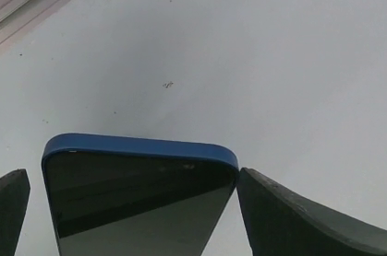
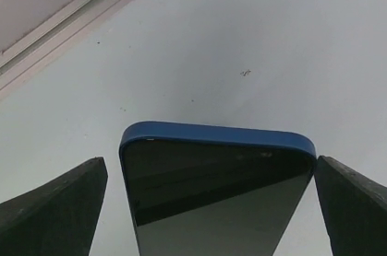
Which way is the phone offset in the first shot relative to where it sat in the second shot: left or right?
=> left
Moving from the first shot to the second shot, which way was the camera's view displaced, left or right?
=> left
